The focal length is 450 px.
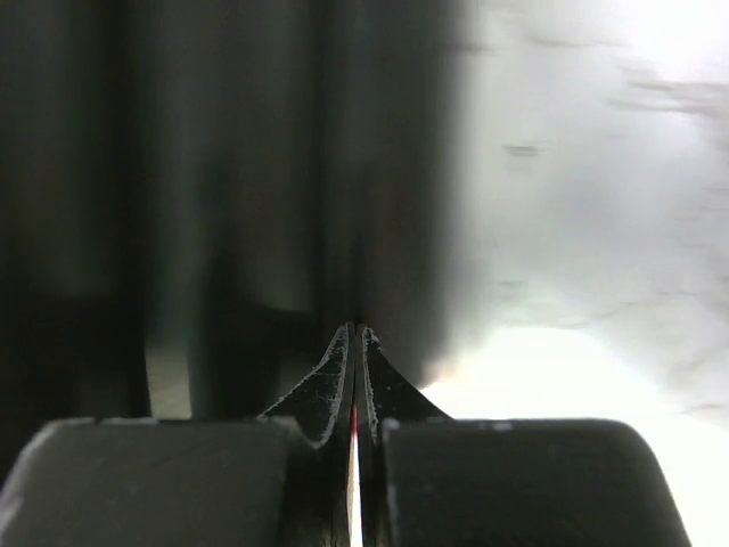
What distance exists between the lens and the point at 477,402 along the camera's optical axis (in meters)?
0.19

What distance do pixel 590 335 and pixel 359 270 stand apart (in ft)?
0.30

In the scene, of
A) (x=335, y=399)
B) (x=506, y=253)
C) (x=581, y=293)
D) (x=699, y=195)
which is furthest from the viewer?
(x=506, y=253)

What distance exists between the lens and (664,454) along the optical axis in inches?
5.16

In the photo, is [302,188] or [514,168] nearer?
[514,168]

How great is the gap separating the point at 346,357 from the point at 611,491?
0.09m

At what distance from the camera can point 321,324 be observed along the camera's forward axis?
0.19m

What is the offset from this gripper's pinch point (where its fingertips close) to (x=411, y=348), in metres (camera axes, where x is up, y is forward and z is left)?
(-0.012, 0.047, -0.024)

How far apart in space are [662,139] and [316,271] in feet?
0.42

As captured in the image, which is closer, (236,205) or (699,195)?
(699,195)

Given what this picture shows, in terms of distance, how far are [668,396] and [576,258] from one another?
0.05 meters

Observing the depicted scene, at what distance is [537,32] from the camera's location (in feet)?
0.50

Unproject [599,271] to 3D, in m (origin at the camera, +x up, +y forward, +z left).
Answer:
(0.001, 0.142, -0.076)

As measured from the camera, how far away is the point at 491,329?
0.18 metres

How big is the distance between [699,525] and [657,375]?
0.04 metres

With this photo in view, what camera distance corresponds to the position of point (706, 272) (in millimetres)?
119

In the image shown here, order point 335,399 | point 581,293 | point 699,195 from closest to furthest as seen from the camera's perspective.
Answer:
point 335,399 → point 699,195 → point 581,293

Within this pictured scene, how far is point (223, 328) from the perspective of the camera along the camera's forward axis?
0.19 m

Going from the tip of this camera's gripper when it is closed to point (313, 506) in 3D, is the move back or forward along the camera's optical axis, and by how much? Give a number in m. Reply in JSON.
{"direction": "back", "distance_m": 0.097}

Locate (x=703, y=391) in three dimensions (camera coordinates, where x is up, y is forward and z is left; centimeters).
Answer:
(-3.2, 12.2, -9.5)

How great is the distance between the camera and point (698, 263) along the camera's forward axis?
0.12 metres

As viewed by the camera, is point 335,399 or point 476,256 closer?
point 335,399

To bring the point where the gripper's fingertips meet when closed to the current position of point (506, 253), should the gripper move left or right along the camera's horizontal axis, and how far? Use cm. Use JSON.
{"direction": "right", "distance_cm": 5.7}

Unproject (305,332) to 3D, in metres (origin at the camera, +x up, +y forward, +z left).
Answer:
(-0.025, 0.192, 0.024)

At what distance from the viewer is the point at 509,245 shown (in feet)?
0.55

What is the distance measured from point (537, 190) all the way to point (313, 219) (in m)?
0.09

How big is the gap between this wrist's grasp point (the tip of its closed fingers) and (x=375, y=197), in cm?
6.6
